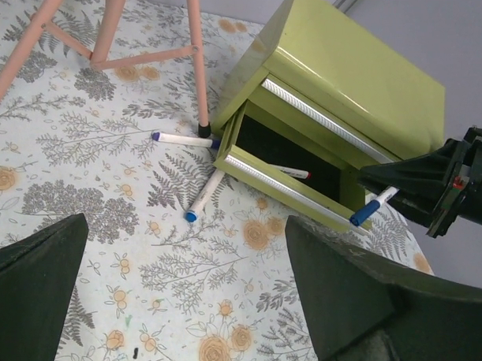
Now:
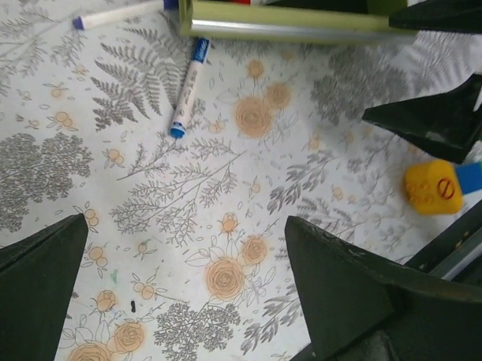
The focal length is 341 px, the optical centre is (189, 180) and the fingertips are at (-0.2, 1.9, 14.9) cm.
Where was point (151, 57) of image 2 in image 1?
[195, 172]
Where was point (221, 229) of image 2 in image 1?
[219, 311]
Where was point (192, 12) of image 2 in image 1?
[229, 150]
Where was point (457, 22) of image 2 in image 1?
[402, 183]
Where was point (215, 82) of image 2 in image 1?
[234, 202]
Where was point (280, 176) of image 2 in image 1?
[269, 285]
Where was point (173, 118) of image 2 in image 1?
[200, 215]
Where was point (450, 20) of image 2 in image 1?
[397, 181]
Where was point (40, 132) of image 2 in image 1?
[108, 192]
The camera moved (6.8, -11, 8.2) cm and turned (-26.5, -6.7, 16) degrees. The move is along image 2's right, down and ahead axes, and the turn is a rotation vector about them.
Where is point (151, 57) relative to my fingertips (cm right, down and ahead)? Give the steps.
Same point in image 1: (195, 172)
Lens distortion: small
Corrected for the turn = (195, 172) rotated by (26.5, 6.7, -16) degrees = (212, -7)
Disparity in y = -7 - 57 = -64 px
Pixels from centre = -7 - 180 = -187 px
Depth = (focal length · move down - pixels from centre · move ahead) / disparity = (341 · (-11) - (-187) · 8.2) / (-64) = (-3751 - (-1533.4)) / (-64) = -2217.6 / (-64) = 34.6 cm
Right of the camera ≈ -3.9 cm
Down from the camera ≈ -12.7 cm
Offset = (right, down, depth) - fingertips = (-3.9, -12.7, 34.6) - (-0.2, 1.9, 14.9) = (-3.7, -14.6, 19.7) cm
Is that point where the fingertips would close? no
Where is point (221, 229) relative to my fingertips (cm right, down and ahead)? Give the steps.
Same point in image 1: (219, 311)
Lens distortion: small
Corrected for the turn = (219, 311) rotated by (26.5, 6.7, -16) degrees = (269, 132)
Disparity in y = 132 - 229 = -97 px
Pixels from centre = 132 - 180 = -48 px
Depth = (focal length · move down - pixels from centre · move ahead) / disparity = (341 · (-11) - (-48) · 8.2) / (-97) = (-3751 - (-393.6)) / (-97) = -3357.4 / (-97) = 34.6 cm
Right of the camera = (x - centre x) · depth / focal length = (221 - 189) · 34.6 / 341 = 3.2 cm
Down from the camera = (y - centre y) · depth / focal length = (229 - 180) · 34.6 / 341 = 5.0 cm
Offset = (right, down, depth) - fingertips = (3.2, 5.0, 34.6) - (-0.2, 1.9, 14.9) = (3.4, 3.1, 19.7) cm
Is that point where the fingertips would close? no
